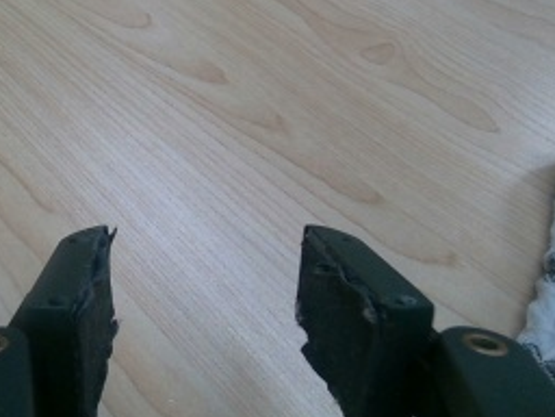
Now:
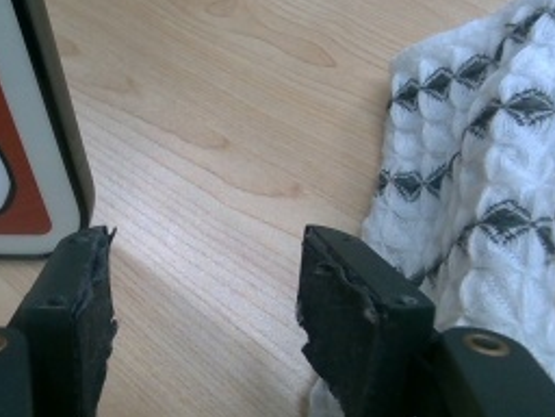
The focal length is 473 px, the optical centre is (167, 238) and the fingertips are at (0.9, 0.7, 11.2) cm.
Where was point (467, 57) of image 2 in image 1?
out of view
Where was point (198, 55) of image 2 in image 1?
[351, 101]
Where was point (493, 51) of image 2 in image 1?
out of view
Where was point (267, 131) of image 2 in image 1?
[423, 192]
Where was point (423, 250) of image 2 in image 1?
out of view
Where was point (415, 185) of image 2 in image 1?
out of view
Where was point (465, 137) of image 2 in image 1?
out of view
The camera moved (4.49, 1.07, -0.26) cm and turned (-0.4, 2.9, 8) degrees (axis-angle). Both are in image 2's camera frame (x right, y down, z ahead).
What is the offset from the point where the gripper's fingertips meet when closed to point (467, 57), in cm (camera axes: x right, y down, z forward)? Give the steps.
Match in image 1: out of view, so can't triangulate
Depth by eye: about 15.2 cm
Right of the camera = (x - centre x) * depth / focal length = (467 - 167) * 15.2 / 473 = 9.6 cm
Down from the camera = (y - centre y) * depth / focal length = (57 - 238) * 15.2 / 473 = -5.8 cm
From the fingertips = (right, down, depth) - fingertips = (9.6, -5.8, 15.2) - (0.9, 0.7, 11.2) = (8.7, -6.5, 4.0) cm
Between the fingers? no
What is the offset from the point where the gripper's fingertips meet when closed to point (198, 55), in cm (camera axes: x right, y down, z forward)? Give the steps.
Match in image 1: (351, 101)
Lens distortion: small
Corrected for the turn = (351, 101) rotated by (0.4, -2.9, -8) degrees = (304, 78)
Disparity in x = 304 - 198 = 106 px
Pixels from centre = 304 - 167 = 137 px
Depth = (focal length * move right - pixels from centre * move ahead) / disparity = (473 * 4.49 - 137 * (-0.26)) / 106 = (2123.77 - (-35.62)) / 106 = 2159.39 / 106 = 20.4 cm
Right of the camera = (x - centre x) * depth / focal length = (198 - 167) * 20.4 / 473 = 1.3 cm
Down from the camera = (y - centre y) * depth / focal length = (55 - 238) * 20.4 / 473 = -7.9 cm
From the fingertips = (right, down, depth) - fingertips = (1.3, -7.9, 20.4) - (0.9, 0.7, 11.2) = (0.4, -8.6, 9.2) cm
Between the fingers? no
